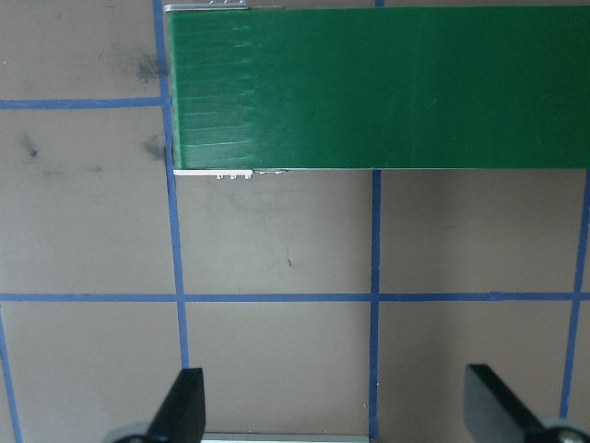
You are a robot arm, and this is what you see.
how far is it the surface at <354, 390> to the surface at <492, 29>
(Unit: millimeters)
436 mm.

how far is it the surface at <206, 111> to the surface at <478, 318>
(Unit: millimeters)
396 mm.

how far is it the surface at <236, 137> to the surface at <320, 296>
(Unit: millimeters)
222 mm.

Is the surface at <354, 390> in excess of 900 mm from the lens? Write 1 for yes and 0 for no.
0

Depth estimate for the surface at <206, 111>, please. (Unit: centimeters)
41.7 cm.

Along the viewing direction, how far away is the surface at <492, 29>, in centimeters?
39.3 cm.

